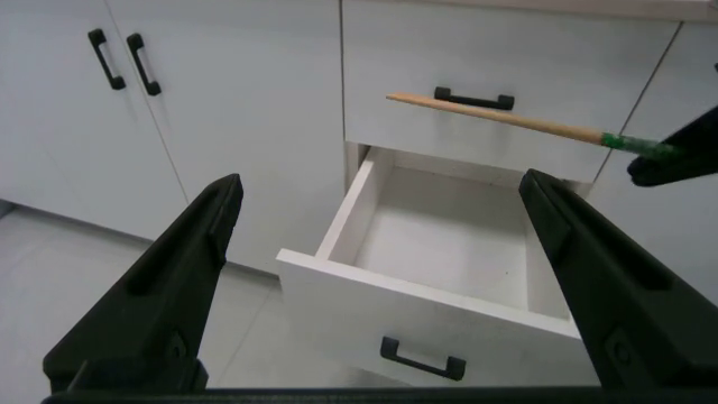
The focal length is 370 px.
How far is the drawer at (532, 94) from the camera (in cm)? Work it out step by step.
Actual size ~ 37.2 cm
Edges: (344, 80), (635, 102)
Apparent size = sqrt((635 - 344)**2 + (102 - 80)**2) = 292 px
Depth = focal length * actual size / apparent size = 370 * 37.2 / 292 = 47.1 cm
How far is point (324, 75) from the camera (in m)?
0.54
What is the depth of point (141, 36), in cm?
58.5
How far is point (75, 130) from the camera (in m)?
0.78
